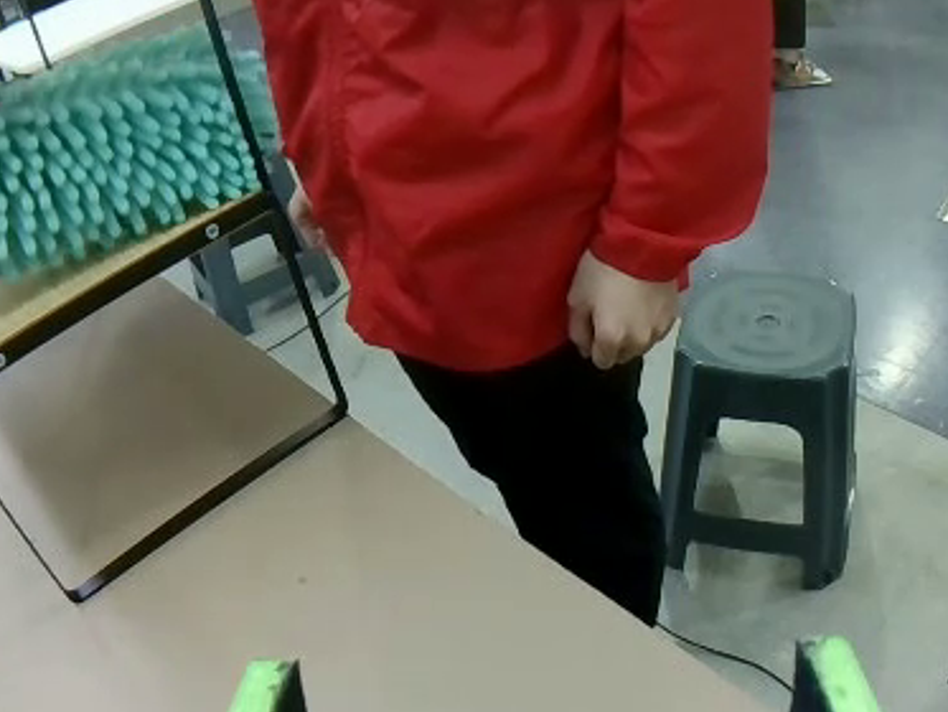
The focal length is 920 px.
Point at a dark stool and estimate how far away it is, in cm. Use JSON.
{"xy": [766, 324], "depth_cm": 131.9}
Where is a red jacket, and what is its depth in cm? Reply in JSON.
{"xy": [489, 59], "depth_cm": 56.9}
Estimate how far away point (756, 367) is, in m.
1.25
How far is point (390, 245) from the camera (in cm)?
68.6
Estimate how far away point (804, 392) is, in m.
1.24
